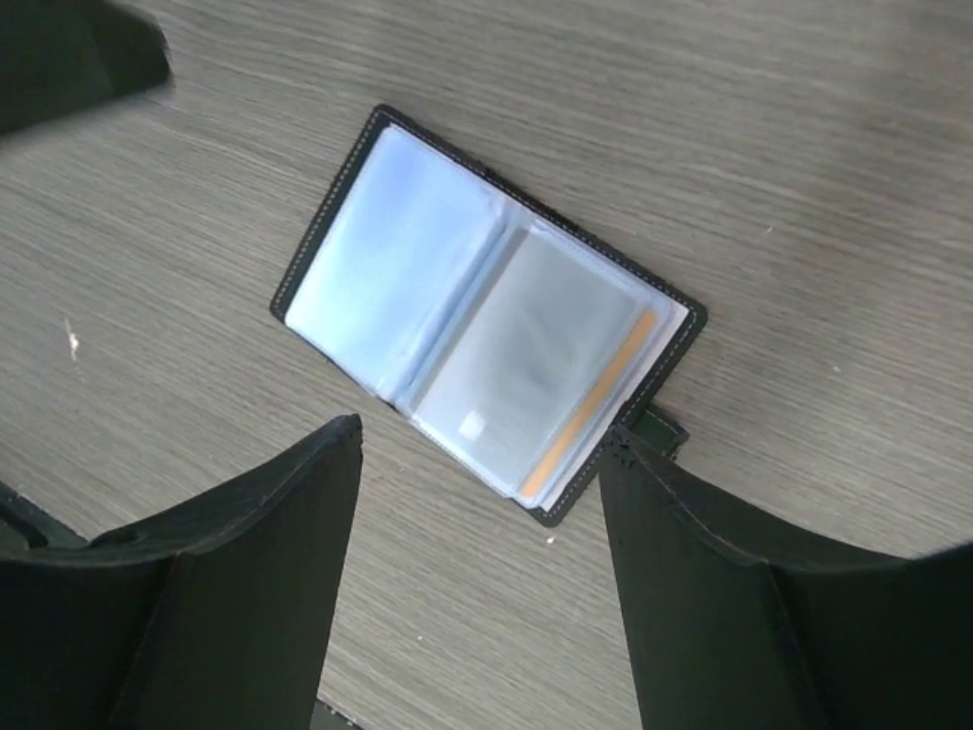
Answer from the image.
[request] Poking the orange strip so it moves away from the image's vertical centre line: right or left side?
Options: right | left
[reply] left
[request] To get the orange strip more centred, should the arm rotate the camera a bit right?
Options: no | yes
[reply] yes
